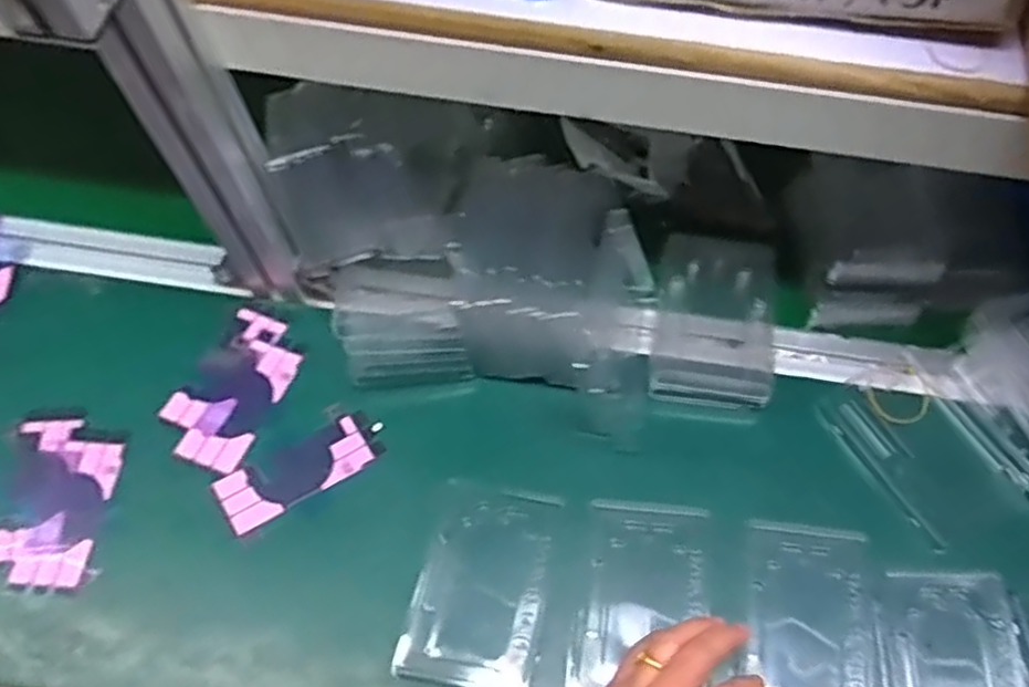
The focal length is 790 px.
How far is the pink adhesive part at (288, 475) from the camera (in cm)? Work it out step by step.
Edges: (220, 509), (381, 425)
Real size: about 12.4 cm
Size in pixels = sqrt((381 - 220)^2 + (509 - 425)^2) = 182 px
Distance from the camera = focal length * real size / size in pixels = 790 * 12.4 / 182 = 53.8 cm
